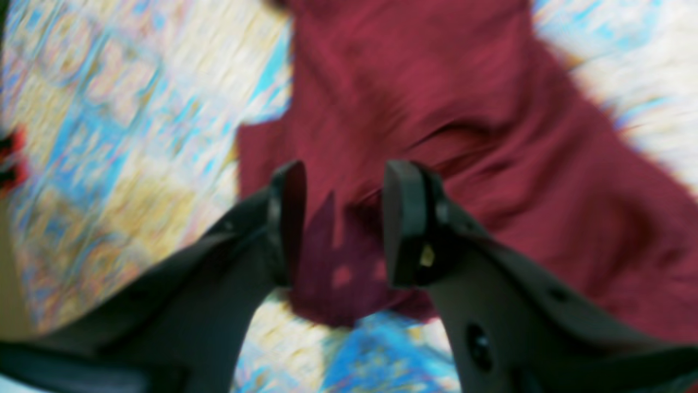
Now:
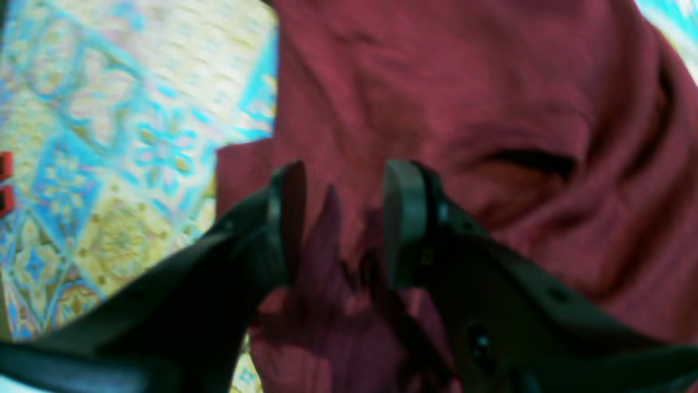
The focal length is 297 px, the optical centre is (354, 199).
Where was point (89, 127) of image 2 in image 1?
[106, 110]
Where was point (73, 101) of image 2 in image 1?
[88, 87]
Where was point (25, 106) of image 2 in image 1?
[32, 91]
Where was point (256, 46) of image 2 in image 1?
[266, 44]
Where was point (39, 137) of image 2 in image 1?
[50, 119]
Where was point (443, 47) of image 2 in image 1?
[416, 51]
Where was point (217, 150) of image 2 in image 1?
[233, 130]
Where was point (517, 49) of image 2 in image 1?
[467, 54]
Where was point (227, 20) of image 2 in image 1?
[240, 22]
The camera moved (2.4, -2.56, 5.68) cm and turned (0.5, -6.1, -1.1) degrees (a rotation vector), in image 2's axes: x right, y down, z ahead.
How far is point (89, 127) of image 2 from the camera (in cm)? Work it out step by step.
In image 1: (106, 110)
Lens distortion: small
Corrected for the turn = (106, 110) rotated by (-0.5, 6.1, 1.1) degrees = (158, 115)
Shift in x = 158 - 89 = 69 px
Pixels from centre = 158 - 354 = -196 px
Depth = (focal length * move right - pixels from centre * move ahead) / shift = (297 * 2.4 - (-196) * 5.68) / 69 = (712.8 - (-1113.28)) / 69 = 1826.08 / 69 = 26.5 cm
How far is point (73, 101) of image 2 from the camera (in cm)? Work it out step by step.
In image 1: (88, 87)
Lens distortion: small
Corrected for the turn = (88, 87) rotated by (-0.5, 6.1, 1.1) degrees = (143, 95)
Shift in x = 143 - 73 = 70 px
Pixels from centre = 143 - 354 = -211 px
Depth = (focal length * move right - pixels from centre * move ahead) / shift = (297 * 2.4 - (-211) * 5.68) / 70 = (712.8 - (-1198.48)) / 70 = 1911.28 / 70 = 27.3 cm
